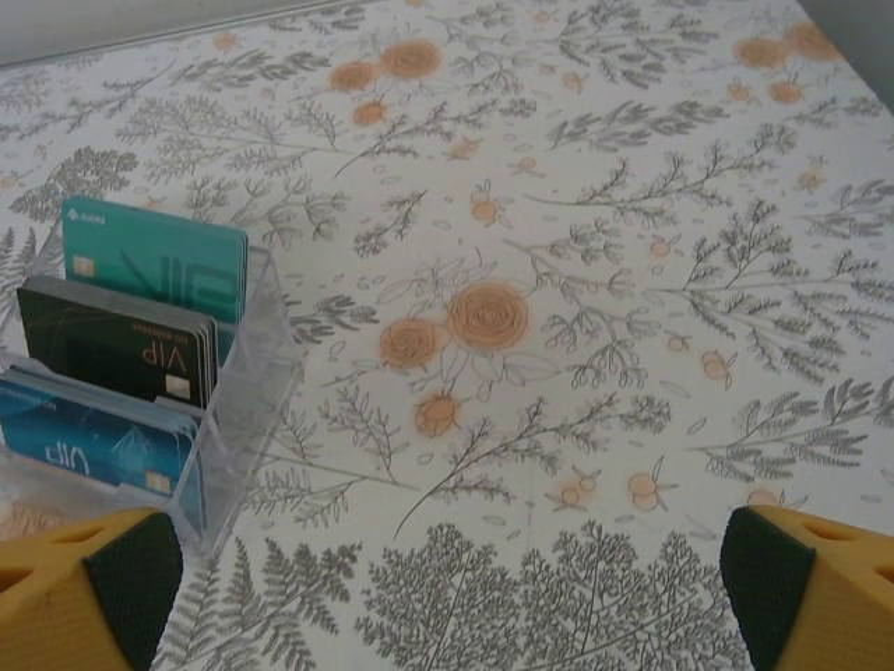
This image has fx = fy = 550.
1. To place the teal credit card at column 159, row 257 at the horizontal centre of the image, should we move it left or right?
right
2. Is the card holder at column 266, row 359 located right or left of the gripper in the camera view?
left
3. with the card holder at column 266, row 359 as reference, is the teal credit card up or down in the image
up
